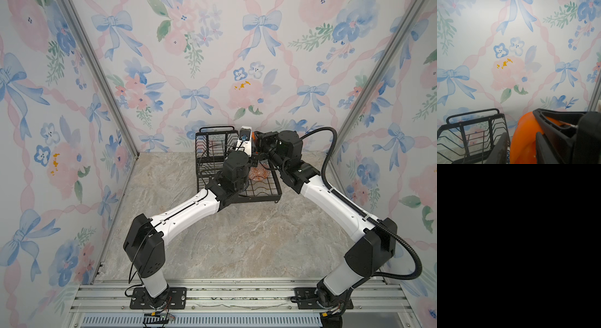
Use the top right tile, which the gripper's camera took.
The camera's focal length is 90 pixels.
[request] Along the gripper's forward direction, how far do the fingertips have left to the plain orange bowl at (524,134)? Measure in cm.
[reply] 2.0 cm
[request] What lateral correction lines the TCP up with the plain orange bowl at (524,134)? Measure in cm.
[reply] Right by 0.5 cm
